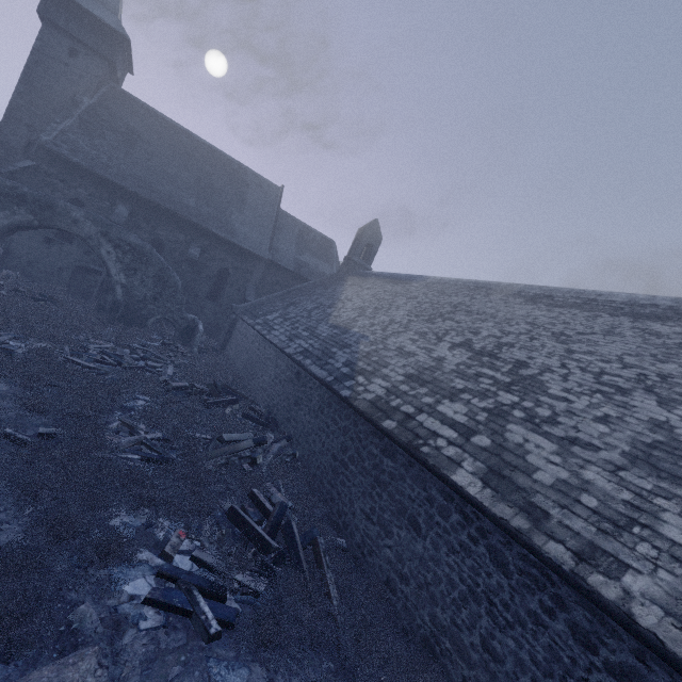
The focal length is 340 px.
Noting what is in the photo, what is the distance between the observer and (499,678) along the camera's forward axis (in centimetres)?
450

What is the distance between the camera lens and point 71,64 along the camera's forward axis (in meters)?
19.8

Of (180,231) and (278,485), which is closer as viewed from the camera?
(278,485)

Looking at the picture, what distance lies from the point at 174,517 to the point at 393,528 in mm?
4069

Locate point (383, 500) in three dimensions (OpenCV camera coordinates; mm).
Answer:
(882, 3340, 7148)

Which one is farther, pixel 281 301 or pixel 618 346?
pixel 281 301

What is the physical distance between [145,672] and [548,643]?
188 inches

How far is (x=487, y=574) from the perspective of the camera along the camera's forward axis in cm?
505

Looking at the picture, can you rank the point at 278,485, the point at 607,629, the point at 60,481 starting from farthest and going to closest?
the point at 278,485 → the point at 60,481 → the point at 607,629

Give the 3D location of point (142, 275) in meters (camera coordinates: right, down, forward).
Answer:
(-10.24, -3.38, 17.56)

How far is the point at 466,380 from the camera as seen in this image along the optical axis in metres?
8.45

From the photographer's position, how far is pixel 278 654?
175 inches

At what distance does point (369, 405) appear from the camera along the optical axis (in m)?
8.52

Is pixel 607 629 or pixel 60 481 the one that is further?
pixel 60 481

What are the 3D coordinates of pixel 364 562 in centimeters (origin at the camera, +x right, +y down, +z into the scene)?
(49, 452, 698)

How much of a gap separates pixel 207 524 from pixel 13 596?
115 inches

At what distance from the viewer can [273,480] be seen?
8688 millimetres

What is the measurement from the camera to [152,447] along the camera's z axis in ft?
26.4

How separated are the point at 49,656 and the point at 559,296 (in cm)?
1451

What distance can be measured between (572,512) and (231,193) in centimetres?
2640

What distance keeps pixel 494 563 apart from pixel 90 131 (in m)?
27.3

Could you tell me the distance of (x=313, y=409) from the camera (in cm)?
1066

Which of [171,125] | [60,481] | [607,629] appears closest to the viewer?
[607,629]
